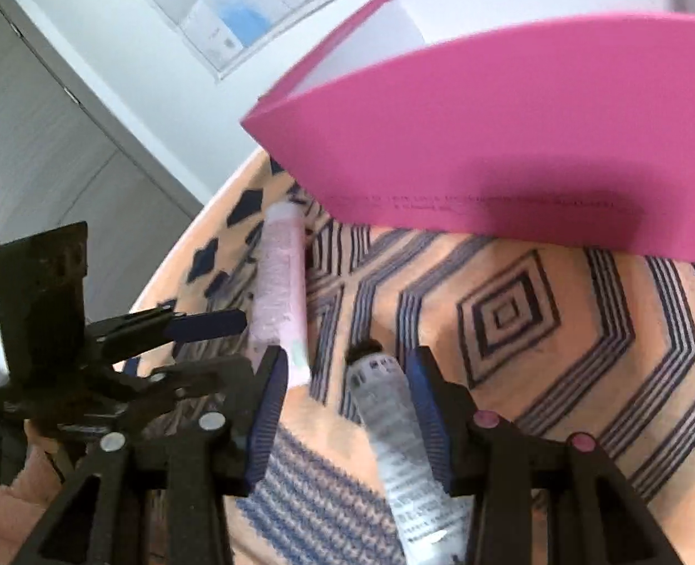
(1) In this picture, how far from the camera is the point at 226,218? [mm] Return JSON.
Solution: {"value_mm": 403}
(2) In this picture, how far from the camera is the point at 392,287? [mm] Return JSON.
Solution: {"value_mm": 187}
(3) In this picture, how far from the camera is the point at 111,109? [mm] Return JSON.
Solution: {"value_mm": 996}
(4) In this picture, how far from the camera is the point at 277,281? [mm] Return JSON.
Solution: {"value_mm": 210}
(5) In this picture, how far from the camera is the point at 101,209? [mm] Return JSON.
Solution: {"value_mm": 1057}
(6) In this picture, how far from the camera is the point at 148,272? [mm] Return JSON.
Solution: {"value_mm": 1218}
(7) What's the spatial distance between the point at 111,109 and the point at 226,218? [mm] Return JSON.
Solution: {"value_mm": 1161}
